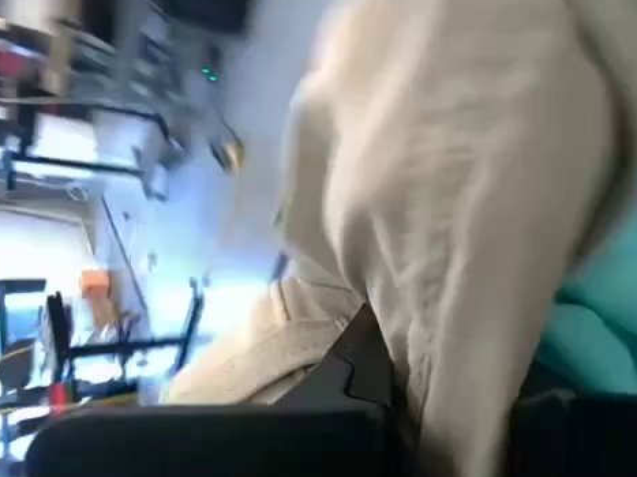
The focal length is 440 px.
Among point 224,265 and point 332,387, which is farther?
point 224,265

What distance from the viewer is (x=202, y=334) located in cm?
287.7

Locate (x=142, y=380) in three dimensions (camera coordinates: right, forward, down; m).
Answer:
(-1.289, 3.418, 1.057)

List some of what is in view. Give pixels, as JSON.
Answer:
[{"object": "beige garment", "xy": [475, 172]}]

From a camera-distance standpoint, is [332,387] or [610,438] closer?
[610,438]

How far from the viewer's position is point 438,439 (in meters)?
0.066

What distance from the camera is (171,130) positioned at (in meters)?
3.194

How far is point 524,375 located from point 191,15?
8.820 feet

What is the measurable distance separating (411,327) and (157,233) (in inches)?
144.48

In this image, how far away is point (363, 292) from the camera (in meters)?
0.089

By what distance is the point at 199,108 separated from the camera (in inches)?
118.49

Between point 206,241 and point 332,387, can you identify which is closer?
point 332,387

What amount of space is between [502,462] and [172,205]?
344.9 centimetres

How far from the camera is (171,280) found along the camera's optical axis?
3299mm

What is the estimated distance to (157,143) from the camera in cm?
327.2

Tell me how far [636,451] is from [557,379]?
3.0 centimetres

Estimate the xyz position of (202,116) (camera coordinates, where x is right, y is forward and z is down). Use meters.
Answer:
(-0.739, 2.968, -0.791)

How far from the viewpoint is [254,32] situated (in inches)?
97.17
